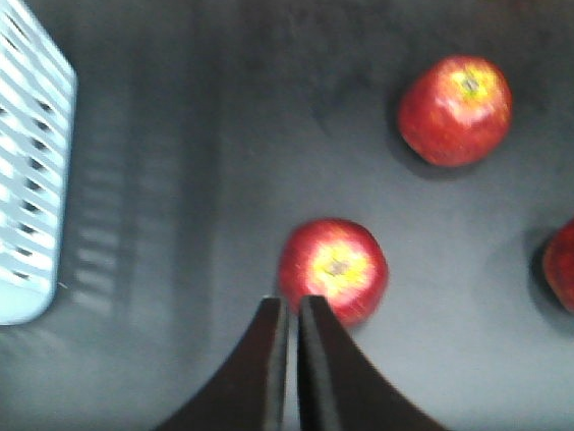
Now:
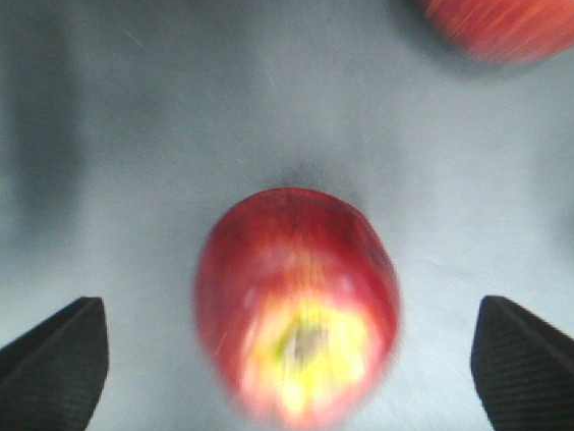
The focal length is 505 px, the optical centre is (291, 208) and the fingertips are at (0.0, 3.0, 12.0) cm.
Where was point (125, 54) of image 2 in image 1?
[248, 162]
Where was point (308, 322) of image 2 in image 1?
[339, 260]
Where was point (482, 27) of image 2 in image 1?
[427, 144]
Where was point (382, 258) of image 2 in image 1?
[377, 245]
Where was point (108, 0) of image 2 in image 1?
[241, 136]
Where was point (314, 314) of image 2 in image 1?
[342, 257]
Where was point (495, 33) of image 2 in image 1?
[433, 146]
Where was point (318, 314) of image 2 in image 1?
[344, 257]
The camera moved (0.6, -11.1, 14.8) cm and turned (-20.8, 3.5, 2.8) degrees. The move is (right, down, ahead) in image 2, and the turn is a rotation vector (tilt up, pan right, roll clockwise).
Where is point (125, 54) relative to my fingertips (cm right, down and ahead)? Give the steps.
In image 1: (248, 162)
Lens distortion: small
Without the rotation = (248, 162) rotated by (20.8, -3.5, -2.8) degrees = (203, -36)
Parallax in y = -36 - 54 = -90 px
Pixels from centre = -36 - 208 = -244 px
Depth = (focal length * move down - pixels from centre * move ahead) / parallax = (505 * (-11.1) - (-244) * 14.8) / (-90) = (-5605.5 - (-3611.2)) / (-90) = -1994.3 / (-90) = 22.2 cm
Right of the camera = (x - centre x) * depth / focal length = (125 - 291) * 22.2 / 505 = -7.3 cm
Down from the camera = (y - centre y) * depth / focal length = (54 - 208) * 22.2 / 505 = -6.8 cm
Offset = (right, down, depth) - fingertips = (-7.3, -6.8, 22.2) - (0.0, 3.0, 12.0) = (-7.3, -9.8, 10.2) cm
Would the fingertips close on that exact spot? no
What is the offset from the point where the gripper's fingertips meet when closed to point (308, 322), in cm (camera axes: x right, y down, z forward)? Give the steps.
In image 1: (339, 260)
Lens distortion: small
Without the rotation = (339, 260) rotated by (20.8, -3.5, -2.8) degrees = (307, 72)
Parallax in y = 72 - 322 = -250 px
Pixels from centre = 72 - 208 = -136 px
Depth = (focal length * move down - pixels from centre * move ahead) / parallax = (505 * (-11.1) - (-136) * 14.8) / (-250) = (-5605.5 - (-2012.8)) / (-250) = -3592.7 / (-250) = 14.4 cm
Right of the camera = (x - centre x) * depth / focal length = (308 - 291) * 14.4 / 505 = 0.5 cm
Down from the camera = (y - centre y) * depth / focal length = (322 - 208) * 14.4 / 505 = 3.3 cm
Offset = (right, down, depth) - fingertips = (0.5, 3.3, 14.4) - (0.0, 3.0, 12.0) = (0.5, 0.3, 2.4) cm
Would the fingertips close on that exact spot? no
